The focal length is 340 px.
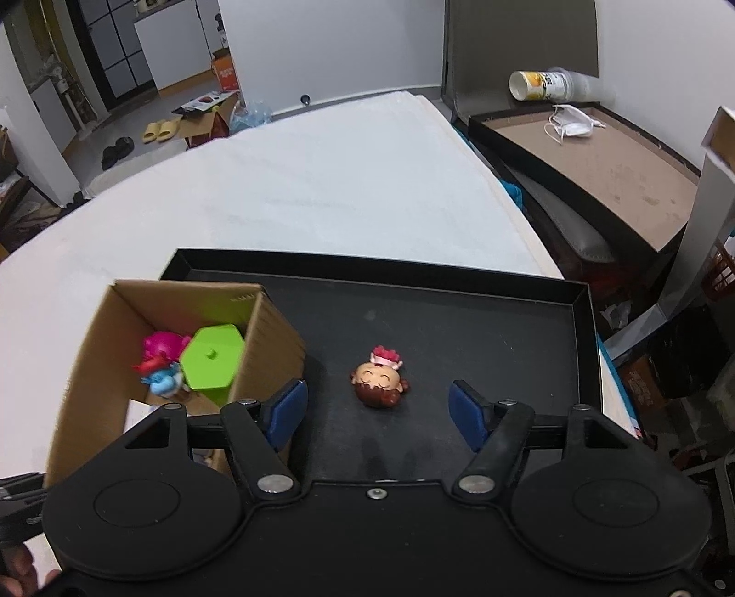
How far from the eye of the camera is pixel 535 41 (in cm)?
47.3

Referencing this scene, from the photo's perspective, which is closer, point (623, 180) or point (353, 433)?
point (353, 433)

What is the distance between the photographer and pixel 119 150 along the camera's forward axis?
1.336 metres

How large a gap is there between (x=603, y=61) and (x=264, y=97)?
121.9cm

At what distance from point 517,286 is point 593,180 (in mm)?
287

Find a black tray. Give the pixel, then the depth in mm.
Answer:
[460,322], 273 mm

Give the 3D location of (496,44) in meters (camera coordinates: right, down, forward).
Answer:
(0.224, -0.485, 0.474)

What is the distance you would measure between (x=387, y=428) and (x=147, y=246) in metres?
0.363

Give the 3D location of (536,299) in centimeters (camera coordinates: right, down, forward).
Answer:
(13.8, -0.5, 27.3)

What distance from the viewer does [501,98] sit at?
0.541 metres

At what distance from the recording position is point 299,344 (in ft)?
0.754

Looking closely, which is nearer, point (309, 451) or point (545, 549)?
point (545, 549)

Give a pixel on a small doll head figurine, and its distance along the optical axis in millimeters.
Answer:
(379, 384), 224 millimeters

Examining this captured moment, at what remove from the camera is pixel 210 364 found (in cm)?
20.8

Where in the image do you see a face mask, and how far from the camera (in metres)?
(574, 126), 0.458 metres

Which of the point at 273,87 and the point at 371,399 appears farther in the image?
the point at 273,87

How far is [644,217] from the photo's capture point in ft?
1.149

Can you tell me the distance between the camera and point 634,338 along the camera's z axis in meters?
0.454

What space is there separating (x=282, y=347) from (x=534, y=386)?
0.187 meters

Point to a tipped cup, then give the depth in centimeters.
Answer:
[542,85], 48.1 centimeters

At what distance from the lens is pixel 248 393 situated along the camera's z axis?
0.169m
